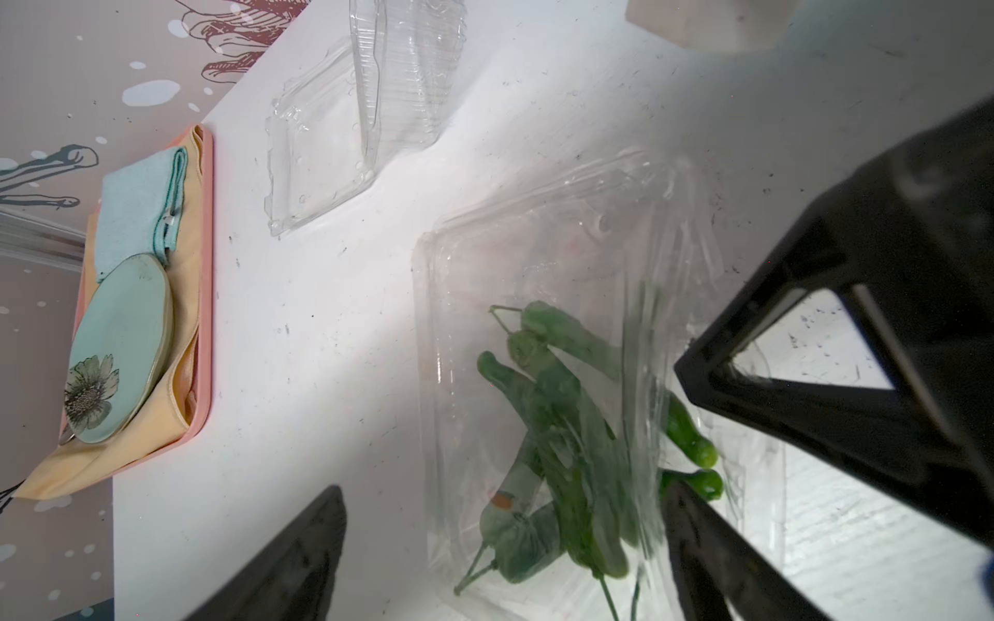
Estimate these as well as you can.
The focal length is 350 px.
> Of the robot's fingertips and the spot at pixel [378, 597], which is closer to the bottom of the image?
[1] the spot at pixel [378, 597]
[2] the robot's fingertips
[1] the spot at pixel [378, 597]
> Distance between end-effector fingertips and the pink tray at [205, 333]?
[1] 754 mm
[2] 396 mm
[2] 396 mm
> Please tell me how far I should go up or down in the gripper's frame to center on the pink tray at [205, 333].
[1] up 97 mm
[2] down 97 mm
[2] down 97 mm
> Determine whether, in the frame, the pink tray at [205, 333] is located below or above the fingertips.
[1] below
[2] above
[2] above
